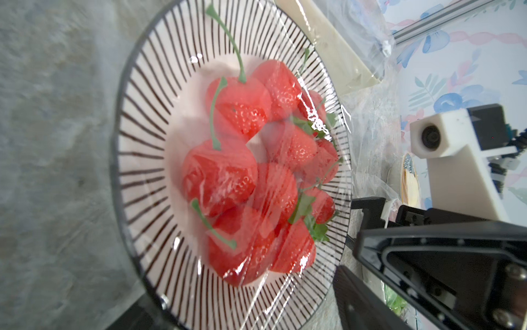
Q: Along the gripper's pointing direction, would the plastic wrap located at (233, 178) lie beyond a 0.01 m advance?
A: yes
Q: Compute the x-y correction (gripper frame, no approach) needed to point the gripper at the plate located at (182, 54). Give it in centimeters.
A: left: 4.7 cm, up: 9.5 cm
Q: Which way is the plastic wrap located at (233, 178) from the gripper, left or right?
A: left
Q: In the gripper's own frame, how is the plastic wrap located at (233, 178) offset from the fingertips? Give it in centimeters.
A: left: 1.4 cm, up: 3.9 cm, forward: 2.3 cm
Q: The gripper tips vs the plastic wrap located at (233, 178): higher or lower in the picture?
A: lower
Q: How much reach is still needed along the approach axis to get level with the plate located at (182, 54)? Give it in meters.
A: about 0.066 m
